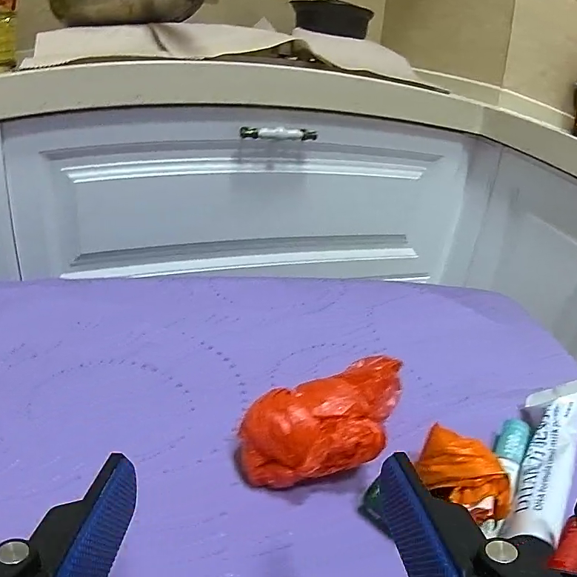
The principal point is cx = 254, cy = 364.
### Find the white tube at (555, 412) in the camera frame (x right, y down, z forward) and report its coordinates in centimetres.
17.4, 3.7, 22.7

